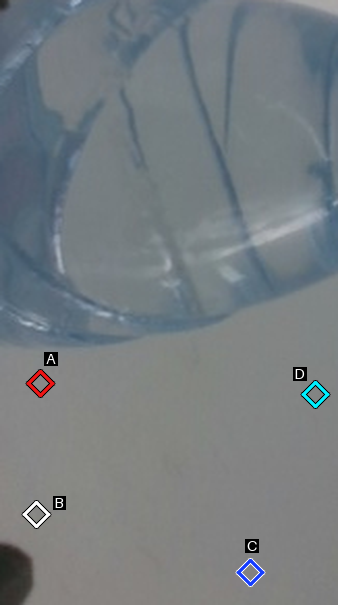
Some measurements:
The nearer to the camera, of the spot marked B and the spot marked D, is the spot marked B.
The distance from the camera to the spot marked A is 29.1cm.
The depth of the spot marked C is 39.4cm.
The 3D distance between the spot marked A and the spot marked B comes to 3.9cm.
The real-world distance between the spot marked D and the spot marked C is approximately 9.1cm.
